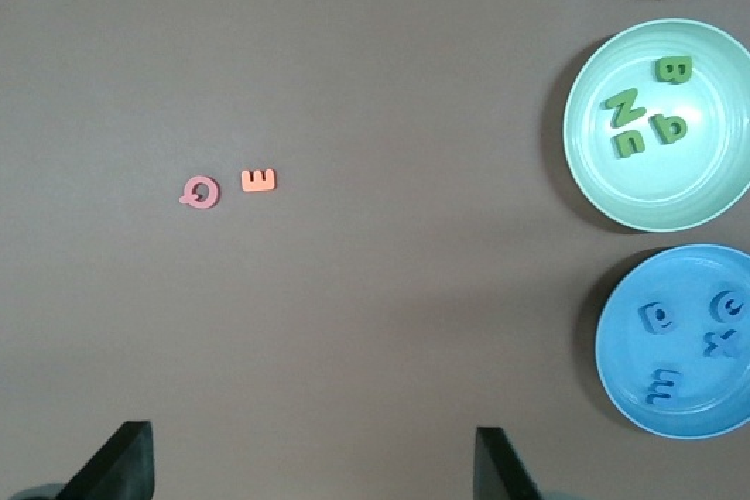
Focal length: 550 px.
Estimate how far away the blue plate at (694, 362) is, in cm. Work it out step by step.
Real size ≈ 19.8 cm
Edge pixels: (694, 245), (694, 438)
Size in the image = 438 - 245 = 193 px
Distance = focal length · real size / size in the image = 550 · 19.8 / 193 = 56.4 cm
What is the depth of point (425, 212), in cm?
54.8
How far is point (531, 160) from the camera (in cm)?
54.2
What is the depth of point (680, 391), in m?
0.560
